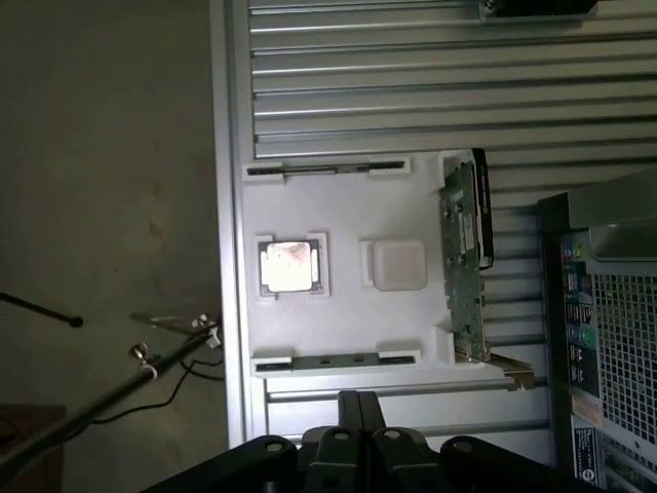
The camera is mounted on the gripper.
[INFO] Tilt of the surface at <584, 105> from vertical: 90 degrees
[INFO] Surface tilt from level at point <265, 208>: 1 degree
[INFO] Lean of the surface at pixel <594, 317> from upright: 1 degree
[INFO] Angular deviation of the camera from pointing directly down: 2 degrees
